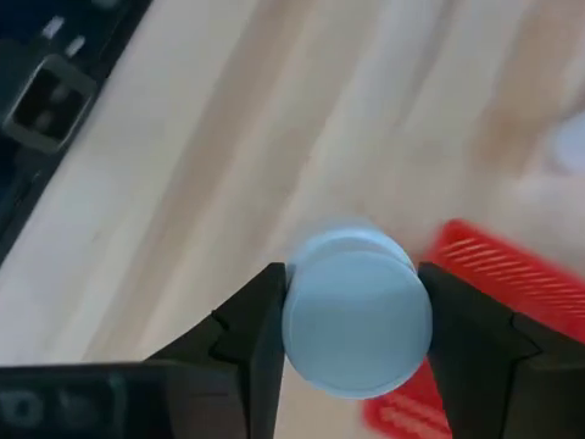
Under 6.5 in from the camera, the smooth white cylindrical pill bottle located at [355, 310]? yes
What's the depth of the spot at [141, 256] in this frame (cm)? 25.7
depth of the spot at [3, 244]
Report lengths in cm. 26.0
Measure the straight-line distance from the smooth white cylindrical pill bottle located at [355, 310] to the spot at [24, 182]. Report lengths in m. 0.251
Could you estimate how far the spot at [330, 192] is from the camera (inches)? 10.1
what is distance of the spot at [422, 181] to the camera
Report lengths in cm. 25.8
